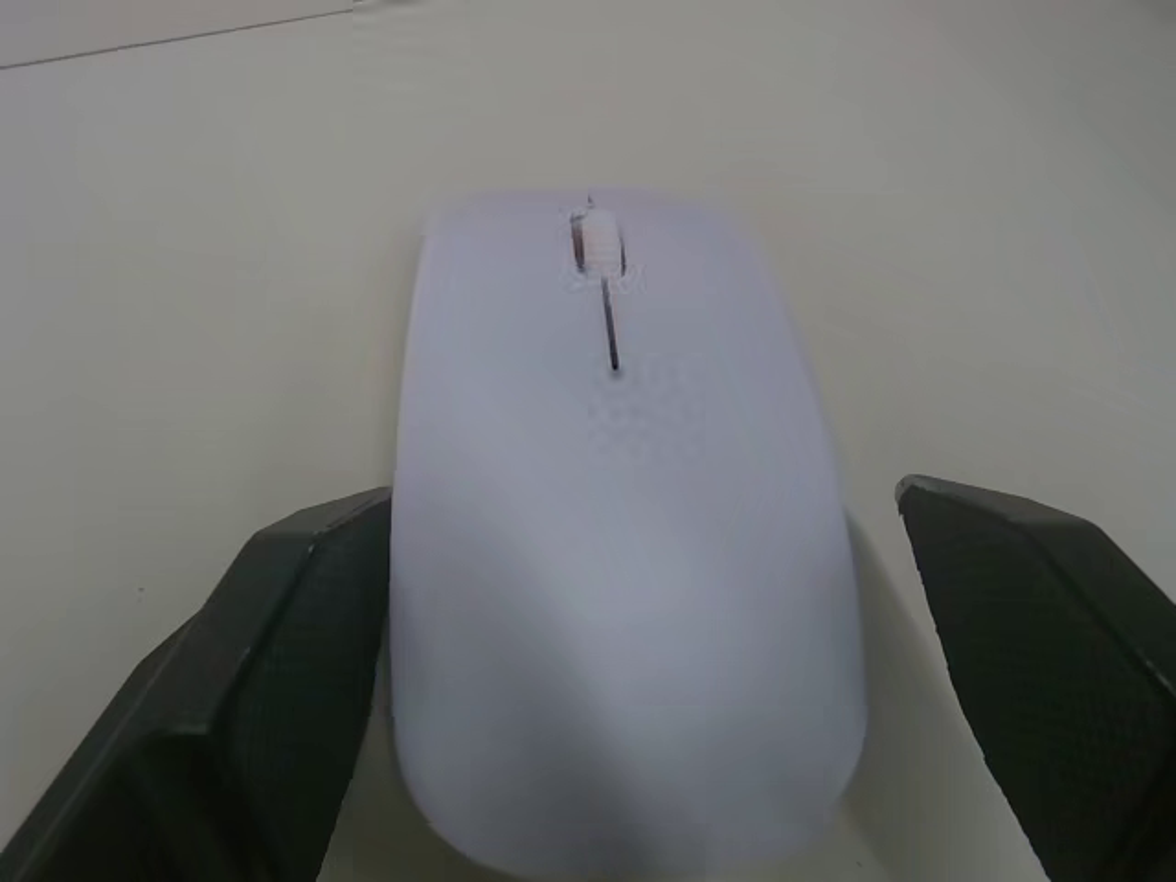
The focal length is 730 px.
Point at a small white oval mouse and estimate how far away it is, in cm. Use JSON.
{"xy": [631, 688], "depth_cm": 7.5}
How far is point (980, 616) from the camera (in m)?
0.079
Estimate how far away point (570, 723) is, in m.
0.075
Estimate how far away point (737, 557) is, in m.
0.085
